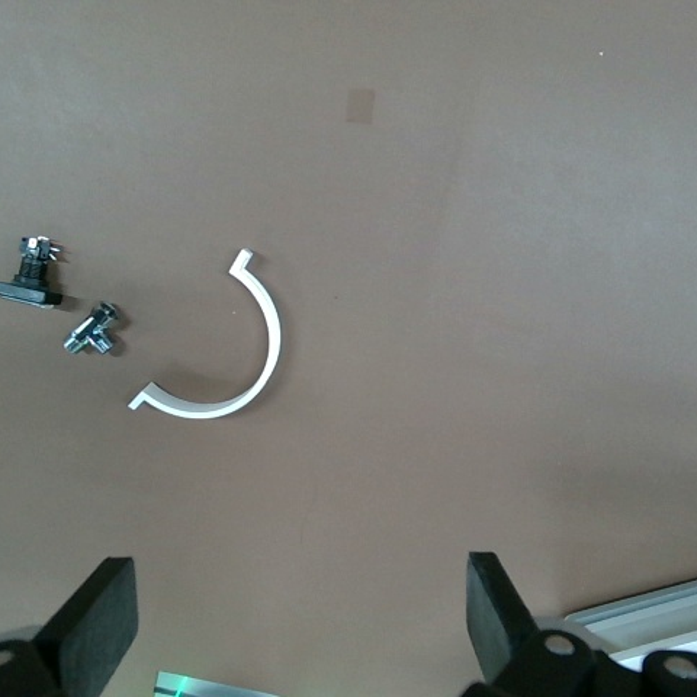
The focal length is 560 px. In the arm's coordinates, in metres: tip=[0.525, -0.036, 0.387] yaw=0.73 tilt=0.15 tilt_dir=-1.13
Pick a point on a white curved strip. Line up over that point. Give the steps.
White curved strip: pixel (153, 395)
Spot straight below the gripper: (345, 326)
Gap right in the picture ≈ -0.193 m
Gap up in the picture ≈ -0.064 m
Picture right, in the arm's axes = (cos(yaw), sin(yaw)) = (cos(0.73), sin(0.73)) = (0.745, 0.667)
Picture up, in the arm's axes = (-sin(yaw), cos(yaw)) = (-0.667, 0.745)
Move = gap right * picture right + gap up * picture up = -0.193 * (0.745, 0.667) + (-0.064) * (-0.667, 0.745) = (-0.101, -0.176) m
Goal = tip + move = (0.525, -0.036) + (-0.101, -0.176) = (0.424, -0.212) m
Length of the move = sqrt((-0.101)^2 + (-0.176)^2) = 0.203 m
Lined up before moving (within 0.02 m)? 0.203 >= 0.02, so no
